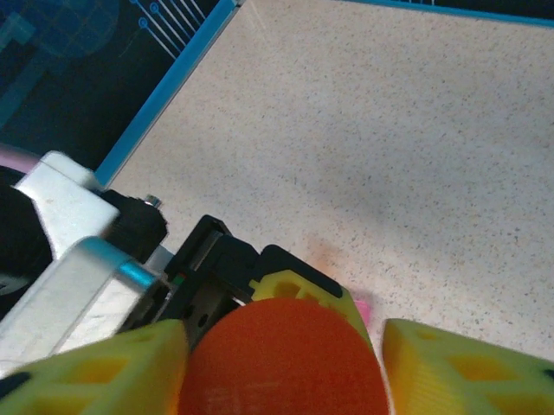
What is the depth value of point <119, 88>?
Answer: 660 millimeters
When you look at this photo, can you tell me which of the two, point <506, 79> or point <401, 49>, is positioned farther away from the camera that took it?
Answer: point <401, 49>
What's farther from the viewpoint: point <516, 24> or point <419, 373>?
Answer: point <516, 24>
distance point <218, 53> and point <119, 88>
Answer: 206 millimeters
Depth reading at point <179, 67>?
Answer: 700 millimeters
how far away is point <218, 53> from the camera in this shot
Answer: 655 millimeters
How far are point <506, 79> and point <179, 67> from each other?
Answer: 581 millimeters
